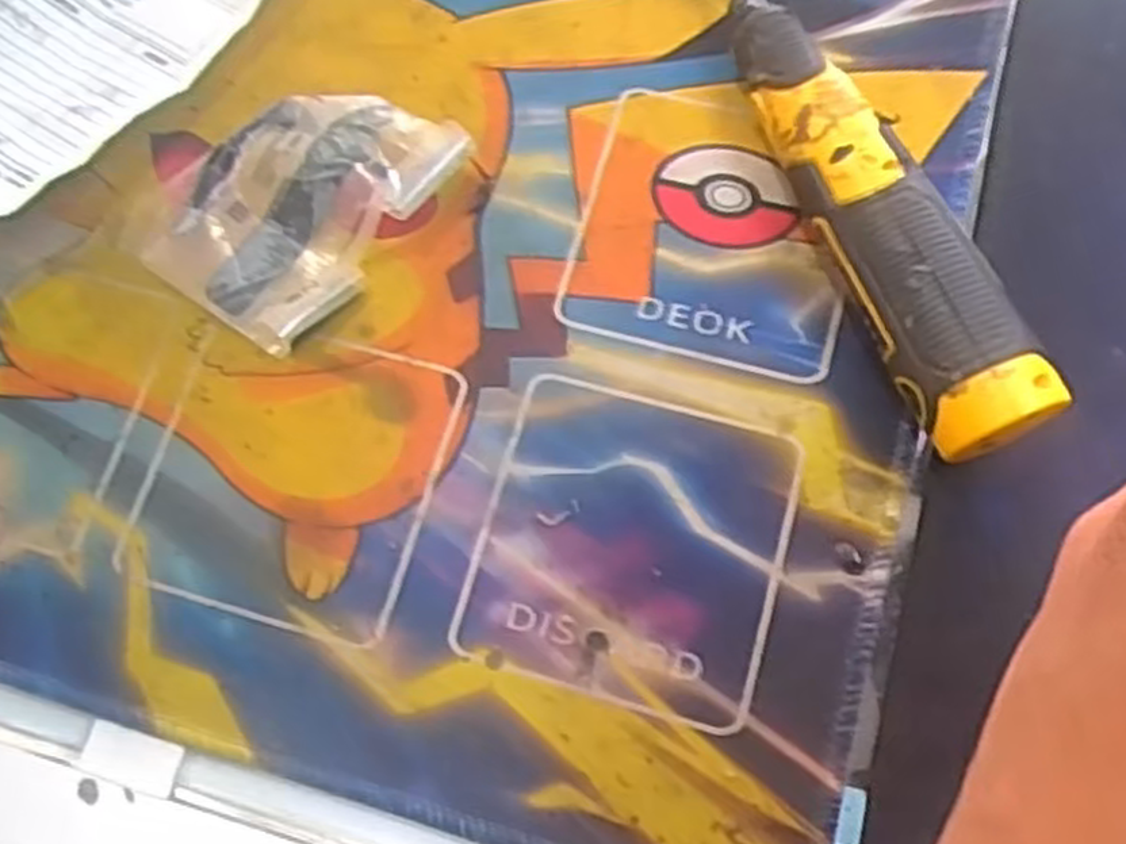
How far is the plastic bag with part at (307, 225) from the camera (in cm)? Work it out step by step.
Edge pixels: (379, 97), (207, 312)
Real size ≈ 7.6 cm
Apparent size = √((379 - 207)² + (312 - 97)²) = 275 px
Focal length ≈ 1030 px
Distance = focal length · real size / apparent size = 1030 · 7.6 / 275 = 28.5 cm
